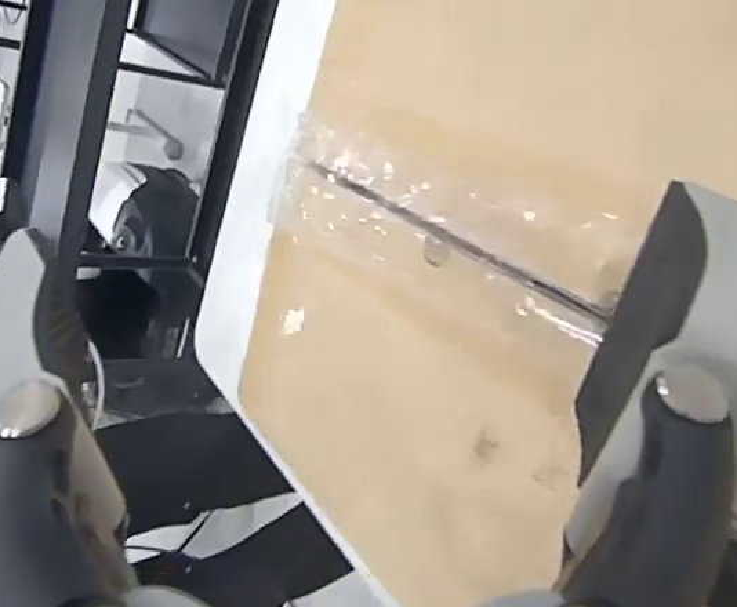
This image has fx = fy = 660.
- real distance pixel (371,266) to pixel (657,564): 18 cm
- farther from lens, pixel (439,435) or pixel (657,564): pixel (439,435)
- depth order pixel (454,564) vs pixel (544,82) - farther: pixel (454,564)
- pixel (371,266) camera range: 24 cm
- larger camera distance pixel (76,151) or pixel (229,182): pixel (229,182)
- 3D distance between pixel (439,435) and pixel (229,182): 94 cm
